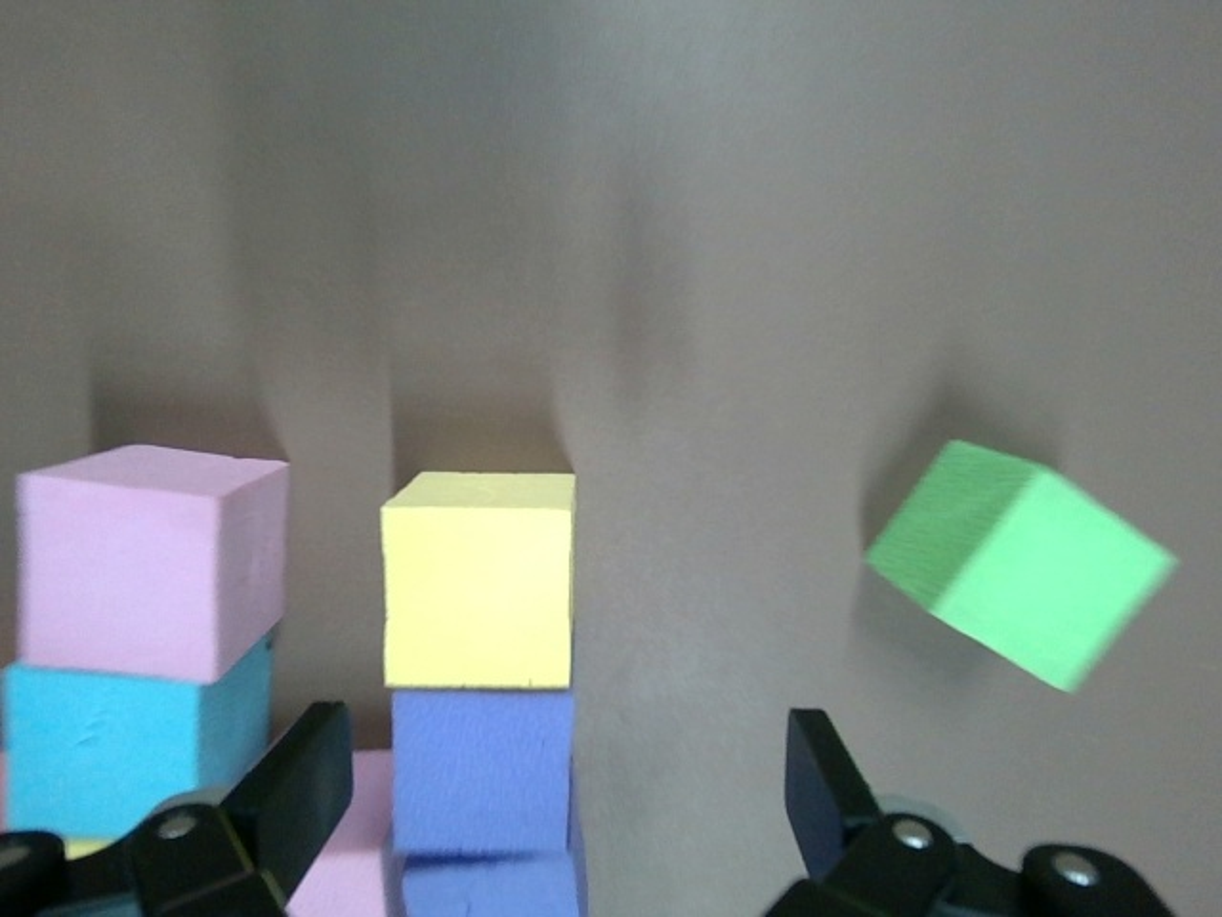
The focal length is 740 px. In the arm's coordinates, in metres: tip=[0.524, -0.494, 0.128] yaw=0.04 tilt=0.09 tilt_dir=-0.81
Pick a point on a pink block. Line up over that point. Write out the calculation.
Pink block: at (149, 572)
Going straight down, the gripper lands at: (570, 628)
Error right in the image ~ -0.131 m
Error up in the image ~ 0.020 m
Image right, in the arm's axes = (cos(yaw), sin(yaw)) = (cos(0.04), sin(0.04)) = (0.999, 0.040)
Image up, in the arm's axes = (-sin(yaw), cos(yaw)) = (-0.040, 0.999)
Move = error right * image right + error up * image up = -0.131 * (0.999, 0.040) + 0.020 * (-0.040, 0.999) = (-0.132, 0.015) m
New position = tip + move = (0.524, -0.494) + (-0.132, 0.015) = (0.392, -0.479) m
Length of the move = sqrt((-0.132)**2 + 0.015**2) = 0.133 m
Already lined up (within 0.02 m)? 0.133 >= 0.02, so no
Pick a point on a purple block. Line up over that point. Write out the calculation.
Purple block: at (482, 755)
Going straight down, the gripper lands at: (570, 628)
Error right in the image ~ -0.030 m
Error up in the image ~ -0.042 m
Image right, in the arm's axes = (cos(yaw), sin(yaw)) = (cos(0.04), sin(0.04)) = (0.999, 0.040)
Image up, in the arm's axes = (-sin(yaw), cos(yaw)) = (-0.040, 0.999)
Move = error right * image right + error up * image up = -0.030 * (0.999, 0.040) + (-0.042) * (-0.040, 0.999) = (-0.028, -0.043) m
New position = tip + move = (0.524, -0.494) + (-0.028, -0.043) = (0.496, -0.537) m
Length of the move = sqrt((-0.028)**2 + (-0.043)**2) = 0.051 m
Already lined up (within 0.02 m)? 0.051 >= 0.02, so no
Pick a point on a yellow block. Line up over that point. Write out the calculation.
Yellow block: at (478, 545)
Going straight down, the gripper lands at: (570, 628)
Error right in the image ~ -0.027 m
Error up in the image ~ 0.028 m
Image right, in the arm's axes = (cos(yaw), sin(yaw)) = (cos(0.04), sin(0.04)) = (0.999, 0.040)
Image up, in the arm's axes = (-sin(yaw), cos(yaw)) = (-0.040, 0.999)
Move = error right * image right + error up * image up = -0.027 * (0.999, 0.040) + 0.028 * (-0.040, 0.999) = (-0.028, 0.027) m
New position = tip + move = (0.524, -0.494) + (-0.028, 0.027) = (0.496, -0.467) m
Length of the move = sqrt((-0.028)**2 + 0.027**2) = 0.039 m
Already lined up (within 0.02 m)? 0.039 >= 0.02, so no
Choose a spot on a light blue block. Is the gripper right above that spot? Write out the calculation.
Light blue block: at (104, 746)
Going straight down, the gripper lands at: (570, 628)
Error right in the image ~ -0.153 m
Error up in the image ~ -0.038 m
Image right, in the arm's axes = (cos(yaw), sin(yaw)) = (cos(0.04), sin(0.04)) = (0.999, 0.040)
Image up, in the arm's axes = (-sin(yaw), cos(yaw)) = (-0.040, 0.999)
Move = error right * image right + error up * image up = -0.153 * (0.999, 0.040) + (-0.038) * (-0.040, 0.999) = (-0.151, -0.044) m
New position = tip + move = (0.524, -0.494) + (-0.151, -0.044) = (0.373, -0.538) m
Length of the move = sqrt((-0.151)**2 + (-0.044)**2) = 0.157 m
Lined up (within 0.02 m)? 0.157 >= 0.02, so no
